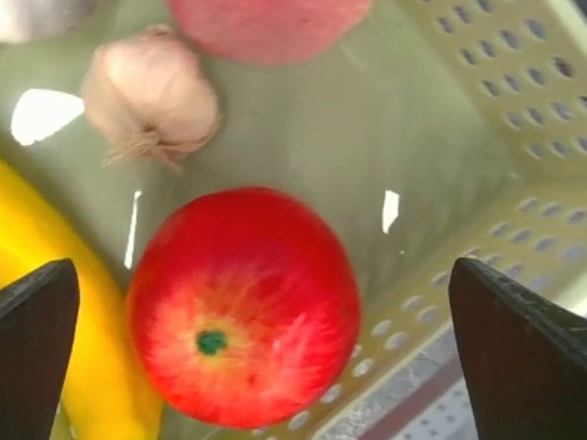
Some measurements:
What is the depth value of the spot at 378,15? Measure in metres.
0.253 m.
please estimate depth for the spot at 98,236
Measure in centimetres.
24.7 cm.
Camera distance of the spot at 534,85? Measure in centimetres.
21.4 cm.
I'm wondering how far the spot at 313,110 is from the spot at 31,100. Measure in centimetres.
10.9 cm.
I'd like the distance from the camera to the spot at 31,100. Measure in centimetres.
23.9 cm.
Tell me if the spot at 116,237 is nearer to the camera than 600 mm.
Yes.
